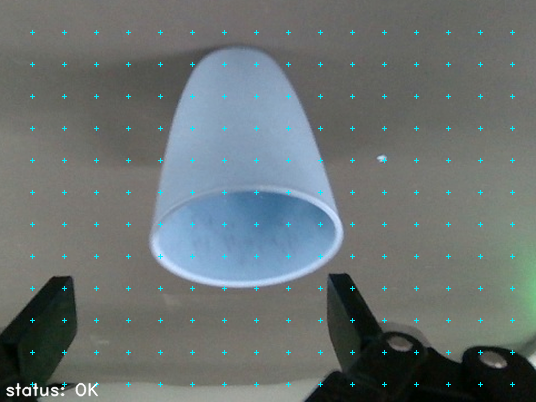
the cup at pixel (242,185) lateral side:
right
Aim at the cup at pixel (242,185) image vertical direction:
up
